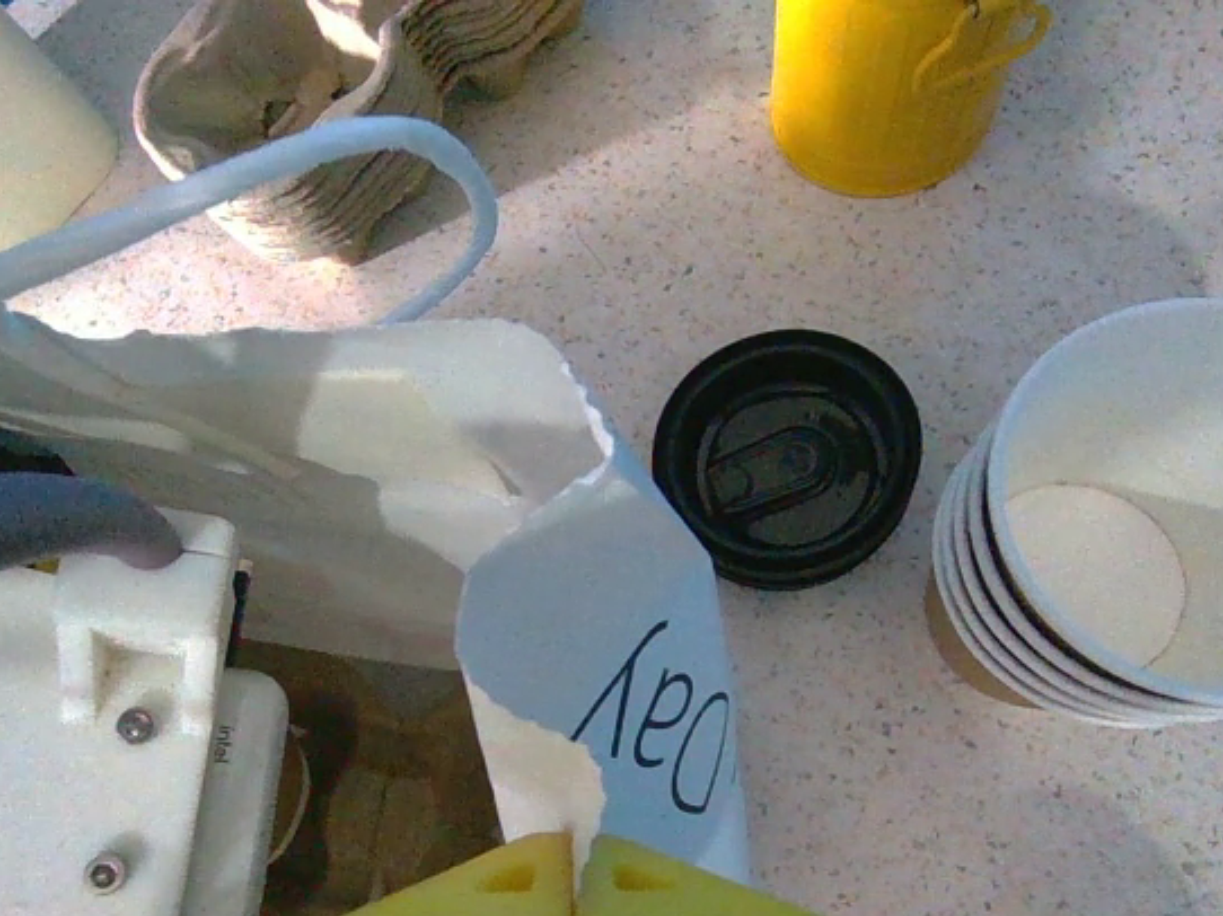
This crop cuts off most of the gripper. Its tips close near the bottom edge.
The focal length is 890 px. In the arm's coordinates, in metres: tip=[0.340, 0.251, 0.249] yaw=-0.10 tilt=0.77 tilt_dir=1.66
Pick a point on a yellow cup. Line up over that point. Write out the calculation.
Yellow cup: at (885, 84)
Going straight down, the gripper lands at: (691, 834)
Error right in the image ≈ 0.083 m
Error up in the image ≈ 0.252 m
Image right, in the arm's axes = (cos(yaw), sin(yaw)) = (cos(-0.10), sin(-0.10)) = (0.995, -0.100)
Image up, in the arm's axes = (-sin(yaw), cos(yaw)) = (0.100, 0.995)
Move = error right · image right + error up · image up = 0.083 · (0.995, -0.100) + 0.252 · (0.100, 0.995) = (0.108, 0.242) m
Target = tip + move = (0.340, 0.251) + (0.108, 0.242) = (0.448, 0.493) m
Length of the move = √(0.108² + 0.242²) = 0.265 m
Lined up already (within 0.02 m)? 0.265 ≥ 0.02, so no
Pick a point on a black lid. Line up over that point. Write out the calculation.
Black lid: at (790, 441)
Going straight down, the gripper lands at: (691, 834)
Error right in the image ≈ 0.044 m
Error up in the image ≈ 0.136 m
Image right, in the arm's axes = (cos(yaw), sin(yaw)) = (cos(-0.10), sin(-0.10)) = (0.995, -0.100)
Image up, in the arm's axes = (-sin(yaw), cos(yaw)) = (0.100, 0.995)
Move = error right · image right + error up · image up = 0.044 · (0.995, -0.100) + 0.136 · (0.100, 0.995) = (0.057, 0.131) m
Target = tip + move = (0.340, 0.251) + (0.057, 0.131) = (0.397, 0.382) m
Length of the move = √(0.057² + 0.131²) = 0.143 m
Lined up already (within 0.02 m)? 0.143 ≥ 0.02, so no
